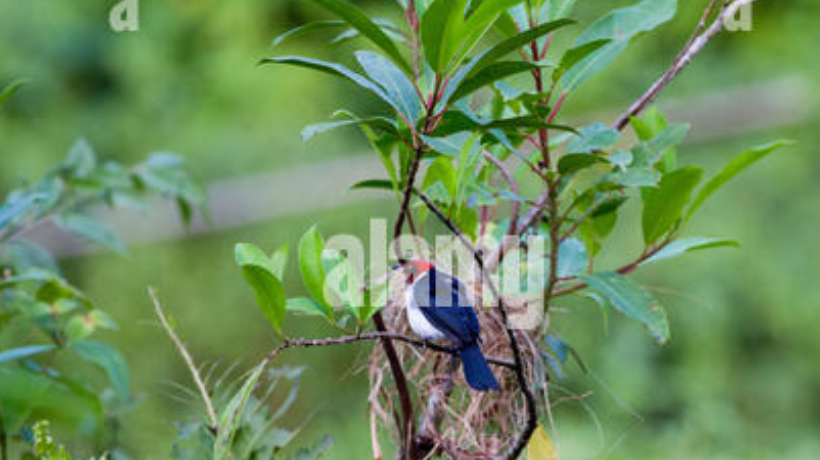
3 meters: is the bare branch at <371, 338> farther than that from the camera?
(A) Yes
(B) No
(B)
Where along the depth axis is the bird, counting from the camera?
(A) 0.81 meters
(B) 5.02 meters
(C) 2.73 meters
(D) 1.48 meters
(D)
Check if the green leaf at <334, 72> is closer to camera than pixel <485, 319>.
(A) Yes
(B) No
(A)
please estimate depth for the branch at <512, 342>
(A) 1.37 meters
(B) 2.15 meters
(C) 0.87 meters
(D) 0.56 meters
(A)
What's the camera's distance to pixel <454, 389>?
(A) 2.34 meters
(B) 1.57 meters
(B)
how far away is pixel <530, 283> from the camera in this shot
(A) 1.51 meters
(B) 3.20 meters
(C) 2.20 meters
(A)
